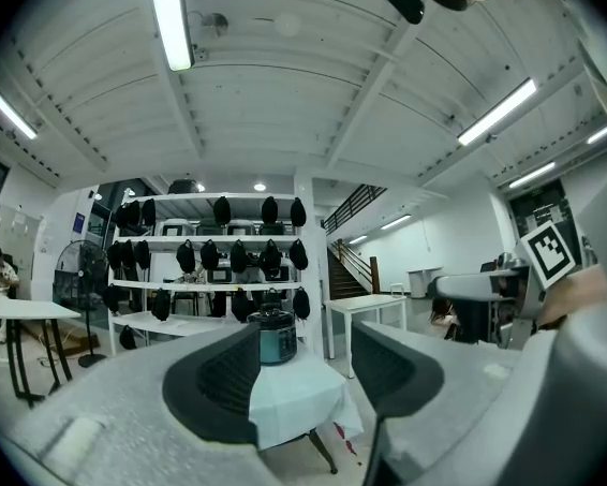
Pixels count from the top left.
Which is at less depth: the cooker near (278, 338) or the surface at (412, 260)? The cooker near (278, 338) is closer to the camera.
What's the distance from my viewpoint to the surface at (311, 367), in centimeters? Depth: 60.9 centimeters.
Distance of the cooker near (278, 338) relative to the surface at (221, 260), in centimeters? ~107.6 centimeters
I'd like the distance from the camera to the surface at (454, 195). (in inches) Roughly 118.7 inches from the viewpoint.
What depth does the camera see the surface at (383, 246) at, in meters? Close to 5.224 meters.
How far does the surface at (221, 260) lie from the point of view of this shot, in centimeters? Estimated at 145.6 centimeters.
